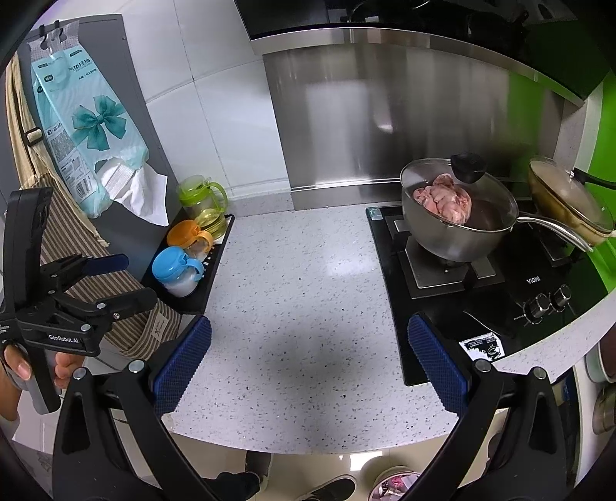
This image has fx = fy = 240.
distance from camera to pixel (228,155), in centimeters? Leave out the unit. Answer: 51.2
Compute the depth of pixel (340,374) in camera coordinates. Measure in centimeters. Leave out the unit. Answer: 32.3
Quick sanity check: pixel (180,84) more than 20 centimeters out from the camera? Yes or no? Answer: yes
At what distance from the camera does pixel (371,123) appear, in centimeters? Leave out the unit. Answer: 45.3
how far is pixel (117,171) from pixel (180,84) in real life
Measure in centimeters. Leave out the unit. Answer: 26.8
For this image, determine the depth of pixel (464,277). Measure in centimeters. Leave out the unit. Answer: 36.6
